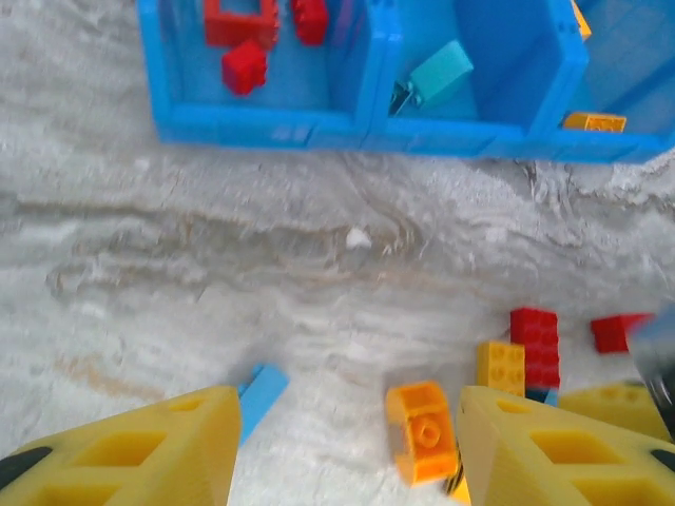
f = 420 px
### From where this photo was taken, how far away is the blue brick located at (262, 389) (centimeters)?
26.2

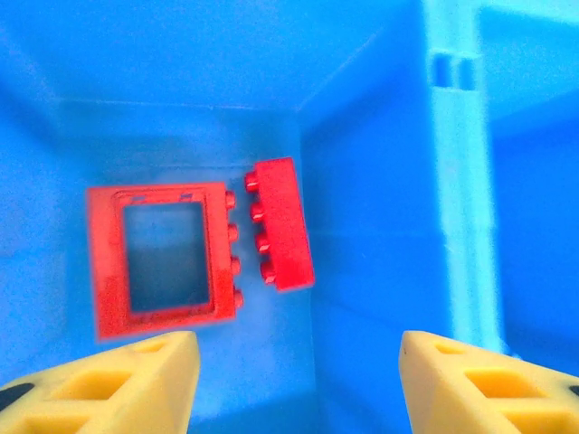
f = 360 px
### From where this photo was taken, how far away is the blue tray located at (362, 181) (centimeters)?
15.2

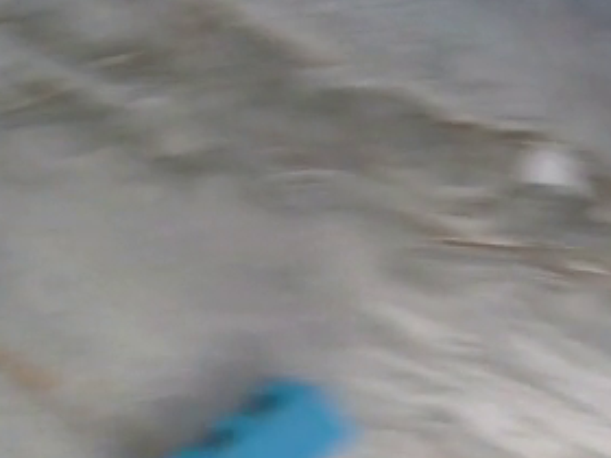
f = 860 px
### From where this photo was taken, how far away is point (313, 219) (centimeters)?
27.8

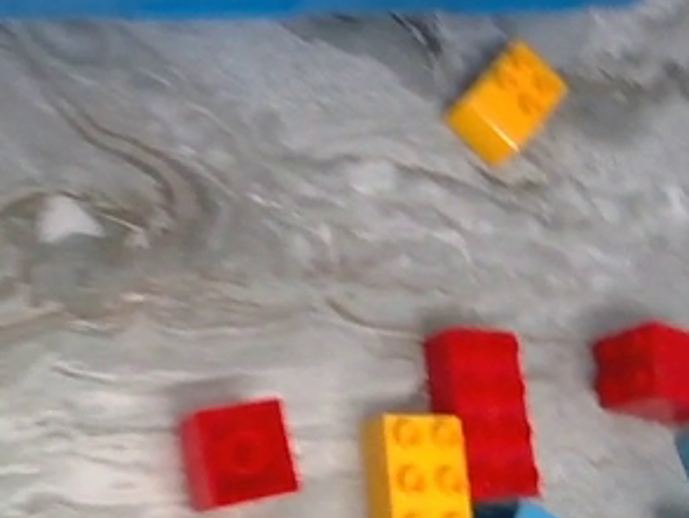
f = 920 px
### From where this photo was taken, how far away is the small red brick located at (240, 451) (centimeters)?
30.3

